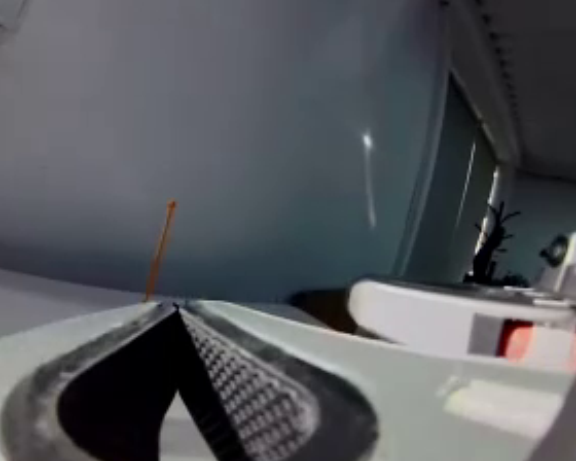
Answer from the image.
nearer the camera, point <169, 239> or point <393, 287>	Point <393, 287>.
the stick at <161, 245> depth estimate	0.719 m.
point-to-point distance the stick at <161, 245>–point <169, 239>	0.031 m.
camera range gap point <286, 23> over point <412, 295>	0.668 m.
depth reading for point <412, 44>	1.400 m.
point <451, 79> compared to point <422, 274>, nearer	Point <451, 79>.
